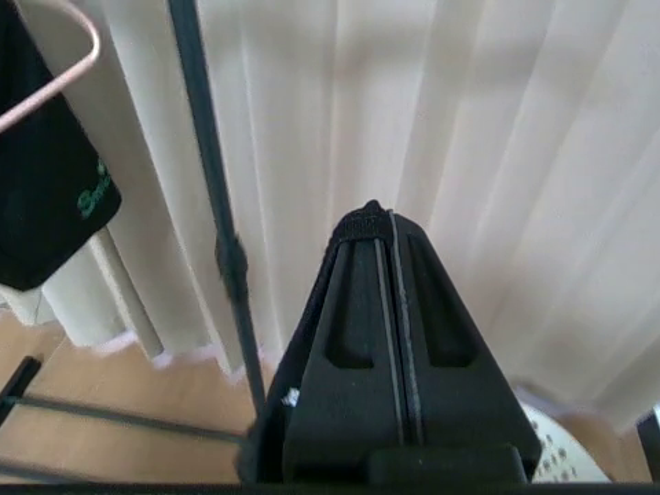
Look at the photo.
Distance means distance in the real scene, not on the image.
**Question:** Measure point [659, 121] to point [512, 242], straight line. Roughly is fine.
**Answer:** 28 centimetres

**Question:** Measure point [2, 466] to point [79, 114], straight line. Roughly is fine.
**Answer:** 95 centimetres

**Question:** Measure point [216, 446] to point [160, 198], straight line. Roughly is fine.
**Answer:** 68 centimetres

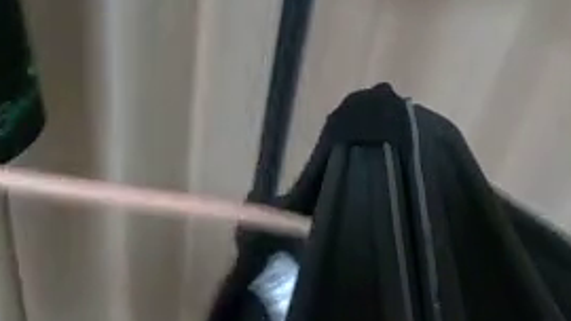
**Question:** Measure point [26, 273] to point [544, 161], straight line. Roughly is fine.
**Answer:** 79 centimetres

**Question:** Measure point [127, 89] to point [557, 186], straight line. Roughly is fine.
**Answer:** 51 centimetres

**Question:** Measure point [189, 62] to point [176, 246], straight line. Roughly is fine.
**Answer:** 32 centimetres

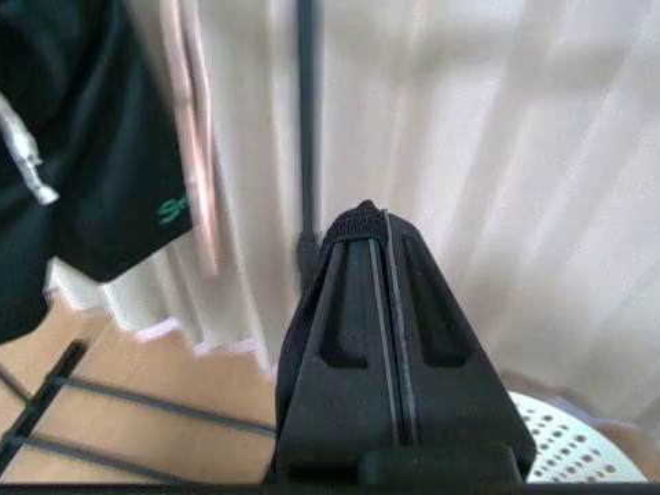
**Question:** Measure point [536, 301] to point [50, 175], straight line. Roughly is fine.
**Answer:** 84 centimetres

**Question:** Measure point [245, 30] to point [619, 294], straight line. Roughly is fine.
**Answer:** 77 centimetres

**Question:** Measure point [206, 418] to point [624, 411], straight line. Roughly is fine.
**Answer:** 108 centimetres

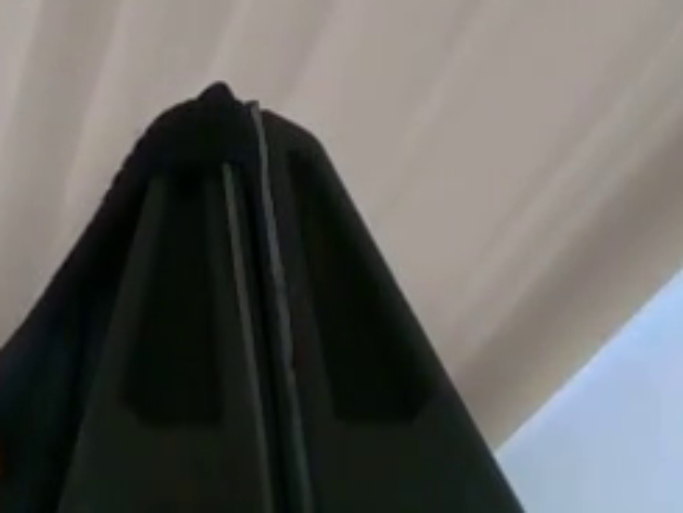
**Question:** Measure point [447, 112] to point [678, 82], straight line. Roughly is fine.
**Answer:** 19 centimetres

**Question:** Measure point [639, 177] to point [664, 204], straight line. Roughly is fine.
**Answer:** 3 centimetres

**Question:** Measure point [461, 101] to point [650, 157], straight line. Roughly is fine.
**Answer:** 20 centimetres

